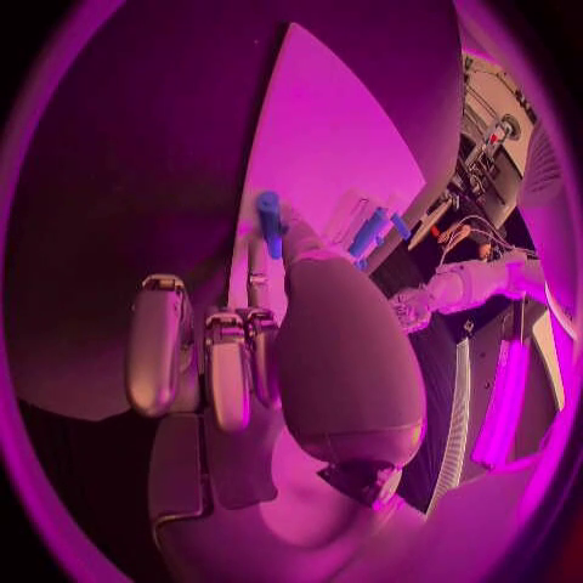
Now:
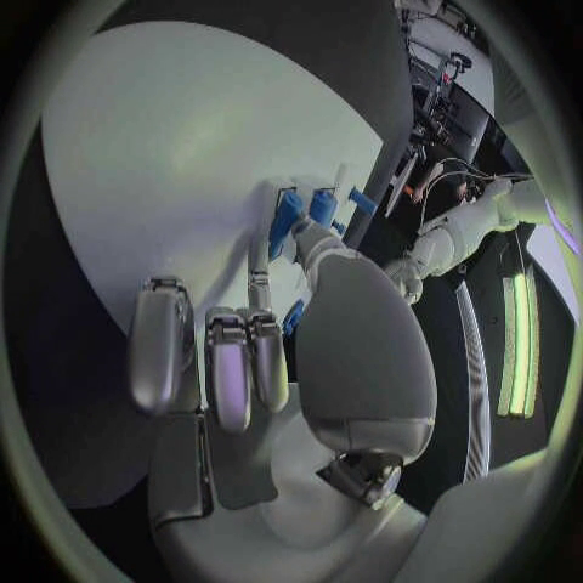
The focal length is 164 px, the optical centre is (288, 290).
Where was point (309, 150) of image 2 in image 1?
[379, 175]
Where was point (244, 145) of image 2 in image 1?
[352, 159]
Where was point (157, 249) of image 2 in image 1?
[285, 196]
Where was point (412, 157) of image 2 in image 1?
[446, 201]
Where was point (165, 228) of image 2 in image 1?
[296, 186]
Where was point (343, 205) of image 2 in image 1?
[386, 223]
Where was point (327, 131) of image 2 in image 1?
[393, 166]
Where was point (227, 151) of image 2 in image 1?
[343, 158]
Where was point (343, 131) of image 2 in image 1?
[401, 169]
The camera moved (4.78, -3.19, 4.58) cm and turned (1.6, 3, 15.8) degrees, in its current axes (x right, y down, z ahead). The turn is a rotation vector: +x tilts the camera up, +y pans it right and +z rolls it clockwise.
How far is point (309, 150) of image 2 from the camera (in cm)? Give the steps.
Match in image 1: (379, 175)
Lens distortion: too large to triangulate
Depth ≈ 11.7 cm
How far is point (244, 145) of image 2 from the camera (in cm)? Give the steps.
Match in image 1: (352, 159)
Lens distortion: too large to triangulate
Depth ≈ 7.8 cm
